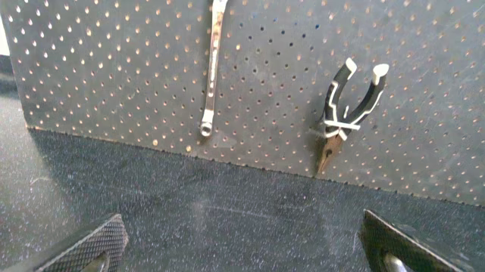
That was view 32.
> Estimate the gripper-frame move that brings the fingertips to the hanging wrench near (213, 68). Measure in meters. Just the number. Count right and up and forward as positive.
(-0.046, +0.012, +0.250)
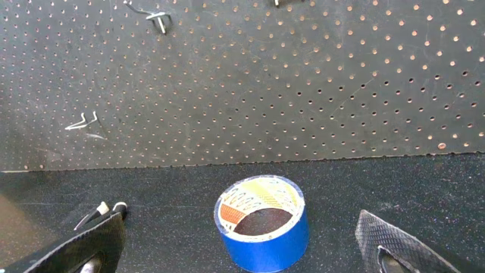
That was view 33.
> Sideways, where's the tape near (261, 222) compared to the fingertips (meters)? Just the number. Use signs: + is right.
+0.020
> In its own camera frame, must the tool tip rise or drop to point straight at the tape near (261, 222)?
down
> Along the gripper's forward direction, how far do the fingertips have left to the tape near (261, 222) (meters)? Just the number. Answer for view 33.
0.136
